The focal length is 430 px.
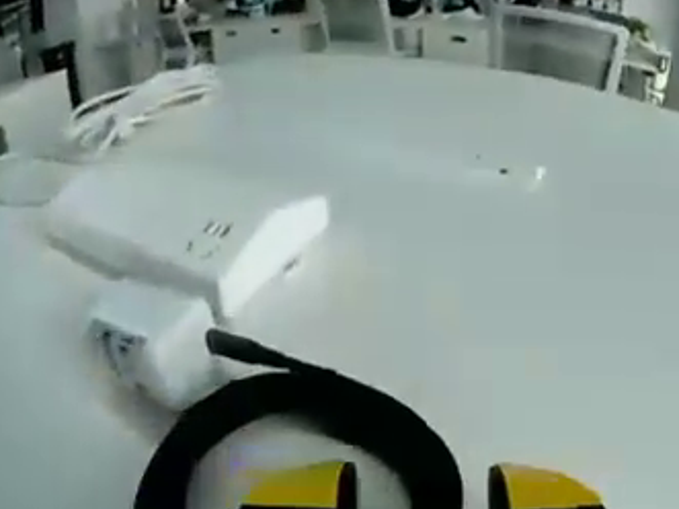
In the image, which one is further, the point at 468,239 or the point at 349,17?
the point at 349,17

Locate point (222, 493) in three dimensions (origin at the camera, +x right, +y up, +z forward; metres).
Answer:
(-0.042, -0.077, 0.125)

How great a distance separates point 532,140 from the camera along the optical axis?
39.6cm

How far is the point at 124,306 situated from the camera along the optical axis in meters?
0.152

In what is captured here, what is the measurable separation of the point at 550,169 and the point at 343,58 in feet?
2.060

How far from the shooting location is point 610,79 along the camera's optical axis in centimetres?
112.0

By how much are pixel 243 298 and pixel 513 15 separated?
134.2cm

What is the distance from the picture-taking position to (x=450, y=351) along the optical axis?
17.3cm

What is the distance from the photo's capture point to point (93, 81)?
12.306ft

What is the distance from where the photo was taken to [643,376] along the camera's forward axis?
0.488 feet

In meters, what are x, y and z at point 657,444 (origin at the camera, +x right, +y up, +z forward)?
(0.118, -0.073, 0.120)

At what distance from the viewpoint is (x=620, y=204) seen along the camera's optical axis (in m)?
0.282

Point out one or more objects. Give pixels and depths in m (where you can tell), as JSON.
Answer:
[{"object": "power strip", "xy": [191, 224], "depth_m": 0.210}, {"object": "white cable", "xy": [140, 101]}]

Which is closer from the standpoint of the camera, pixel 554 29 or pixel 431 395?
pixel 431 395

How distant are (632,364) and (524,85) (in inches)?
24.58

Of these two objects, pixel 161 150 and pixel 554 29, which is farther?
pixel 554 29

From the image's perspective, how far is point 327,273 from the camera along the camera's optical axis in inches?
8.77

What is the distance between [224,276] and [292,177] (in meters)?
0.155
